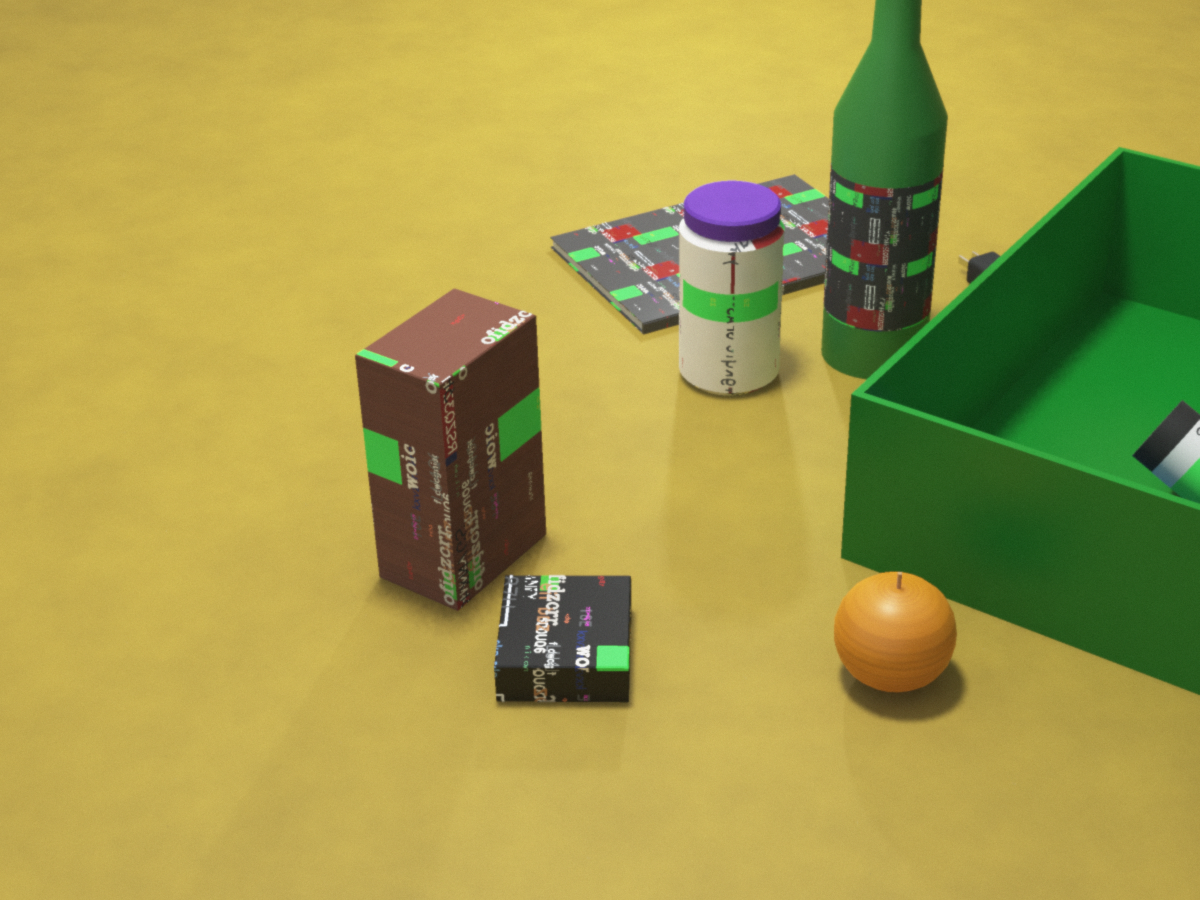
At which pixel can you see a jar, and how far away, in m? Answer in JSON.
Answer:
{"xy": [730, 287], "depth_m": 1.258}

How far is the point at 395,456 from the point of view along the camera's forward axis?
1.08 meters

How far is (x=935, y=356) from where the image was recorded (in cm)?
116.7

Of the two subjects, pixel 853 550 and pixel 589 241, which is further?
pixel 589 241

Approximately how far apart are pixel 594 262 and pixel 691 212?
220 mm

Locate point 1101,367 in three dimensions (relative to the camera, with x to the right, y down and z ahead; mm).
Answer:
(356, -59, 1327)

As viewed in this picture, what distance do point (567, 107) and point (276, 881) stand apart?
0.96 meters

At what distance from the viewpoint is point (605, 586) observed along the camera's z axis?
3.591 ft

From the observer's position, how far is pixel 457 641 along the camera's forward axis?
1.10 metres

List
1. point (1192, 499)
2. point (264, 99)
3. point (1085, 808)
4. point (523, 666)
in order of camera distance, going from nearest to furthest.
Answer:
point (1085, 808)
point (523, 666)
point (1192, 499)
point (264, 99)

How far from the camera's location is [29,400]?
1.33m

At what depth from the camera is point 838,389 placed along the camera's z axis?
1316 millimetres

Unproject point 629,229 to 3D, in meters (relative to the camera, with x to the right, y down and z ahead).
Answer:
(0.024, -0.177, 1.504)

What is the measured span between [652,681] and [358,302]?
493mm

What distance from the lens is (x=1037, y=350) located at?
1330 mm

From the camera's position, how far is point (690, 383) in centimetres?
132.7

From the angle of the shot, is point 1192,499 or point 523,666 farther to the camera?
point 1192,499

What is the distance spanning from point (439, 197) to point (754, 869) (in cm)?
79.5
